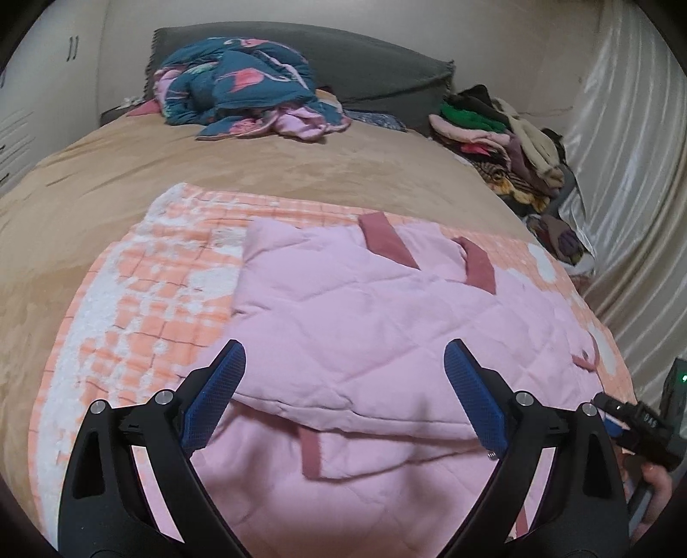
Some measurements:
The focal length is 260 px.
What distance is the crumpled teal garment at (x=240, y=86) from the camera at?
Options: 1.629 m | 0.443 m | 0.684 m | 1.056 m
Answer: 0.684 m
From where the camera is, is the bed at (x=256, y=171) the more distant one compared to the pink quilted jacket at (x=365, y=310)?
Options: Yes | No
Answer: Yes
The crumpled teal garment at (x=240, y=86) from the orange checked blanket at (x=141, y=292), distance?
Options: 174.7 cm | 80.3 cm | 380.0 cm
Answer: 80.3 cm
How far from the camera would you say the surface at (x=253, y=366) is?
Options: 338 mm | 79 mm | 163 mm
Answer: 163 mm
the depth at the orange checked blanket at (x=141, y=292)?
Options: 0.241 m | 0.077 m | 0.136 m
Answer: 0.241 m
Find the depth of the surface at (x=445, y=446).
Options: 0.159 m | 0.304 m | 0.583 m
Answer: 0.159 m
